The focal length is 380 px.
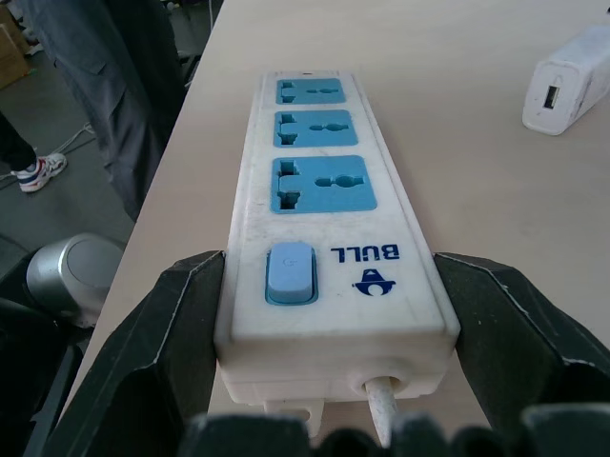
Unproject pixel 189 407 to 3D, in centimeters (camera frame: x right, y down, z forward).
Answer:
(-1.9, 3.2, 6.6)

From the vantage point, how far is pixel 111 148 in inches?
29.96

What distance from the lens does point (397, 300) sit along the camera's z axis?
8.7cm

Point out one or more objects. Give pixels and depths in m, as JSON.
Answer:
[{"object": "charger", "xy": [573, 76], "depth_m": 0.176}, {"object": "blue switch", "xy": [291, 274], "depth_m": 0.090}]

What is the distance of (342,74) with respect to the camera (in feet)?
0.655

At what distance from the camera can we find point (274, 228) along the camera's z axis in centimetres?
10.8

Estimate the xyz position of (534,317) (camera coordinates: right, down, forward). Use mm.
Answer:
(40, 15, 64)

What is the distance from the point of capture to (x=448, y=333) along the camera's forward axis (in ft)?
0.267

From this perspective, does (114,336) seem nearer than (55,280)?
Yes

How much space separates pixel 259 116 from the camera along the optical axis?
0.164 metres

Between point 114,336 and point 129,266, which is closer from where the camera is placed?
point 114,336

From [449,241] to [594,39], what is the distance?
0.127 meters

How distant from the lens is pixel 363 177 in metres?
0.128

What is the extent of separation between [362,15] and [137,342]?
15.53 inches

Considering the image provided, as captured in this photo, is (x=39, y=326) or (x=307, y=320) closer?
(x=307, y=320)

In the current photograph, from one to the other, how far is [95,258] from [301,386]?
321 mm

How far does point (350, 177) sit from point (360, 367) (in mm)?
65

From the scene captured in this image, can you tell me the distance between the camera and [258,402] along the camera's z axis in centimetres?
9.6
